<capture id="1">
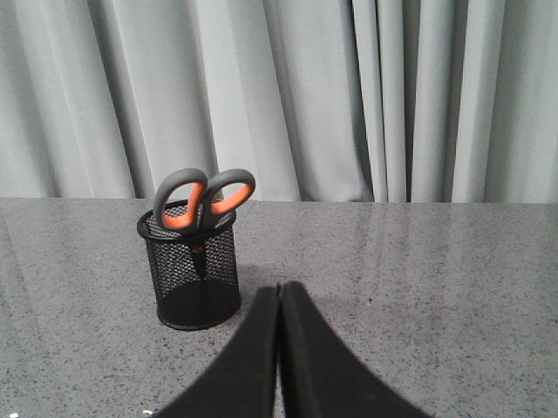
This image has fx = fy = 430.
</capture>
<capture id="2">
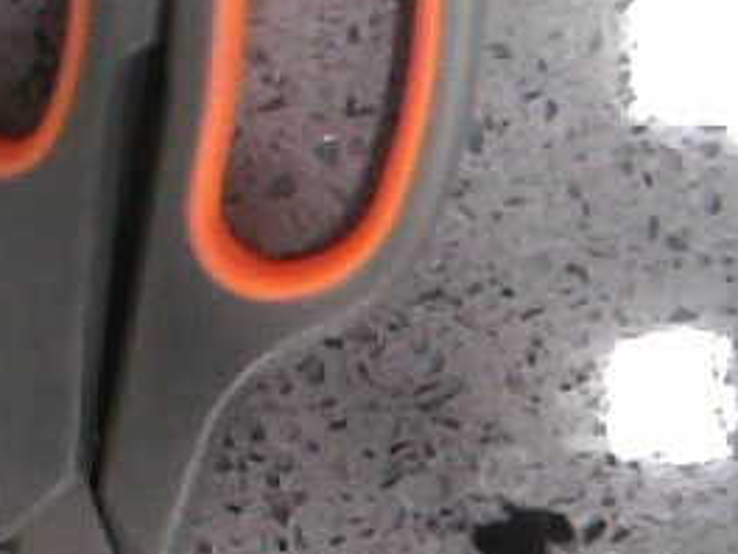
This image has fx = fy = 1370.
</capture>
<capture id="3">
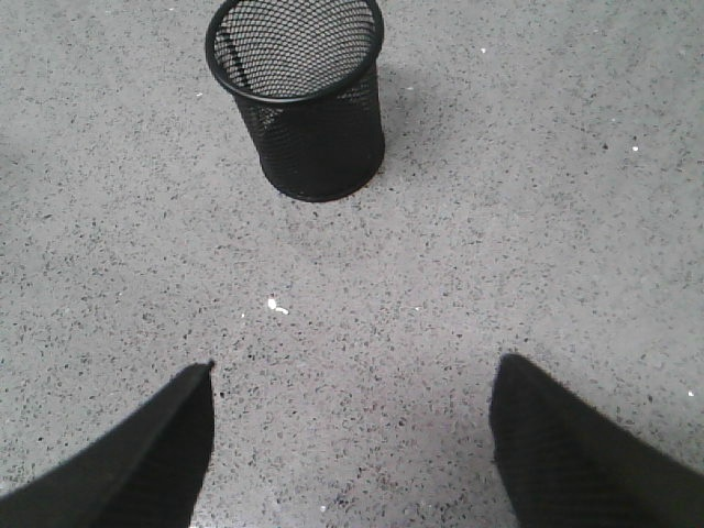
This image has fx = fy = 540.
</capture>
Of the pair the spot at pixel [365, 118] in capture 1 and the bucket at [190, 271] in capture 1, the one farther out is the spot at pixel [365, 118] in capture 1.
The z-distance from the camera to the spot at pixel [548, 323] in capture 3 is 288 mm.
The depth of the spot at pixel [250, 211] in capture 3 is 338 mm.
